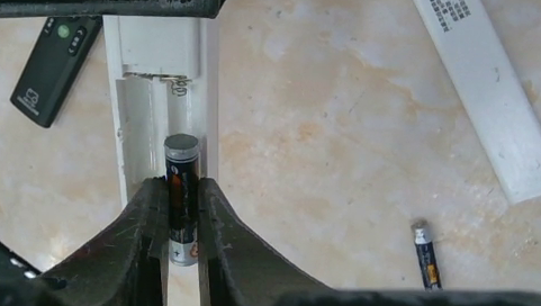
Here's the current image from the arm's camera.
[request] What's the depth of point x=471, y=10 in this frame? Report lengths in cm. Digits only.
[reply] 27.1
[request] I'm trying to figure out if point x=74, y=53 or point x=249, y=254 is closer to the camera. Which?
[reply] point x=249, y=254
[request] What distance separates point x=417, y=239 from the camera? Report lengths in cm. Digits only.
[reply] 29.9
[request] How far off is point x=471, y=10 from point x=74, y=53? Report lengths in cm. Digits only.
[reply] 24.4
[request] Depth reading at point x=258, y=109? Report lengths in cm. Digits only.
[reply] 31.1
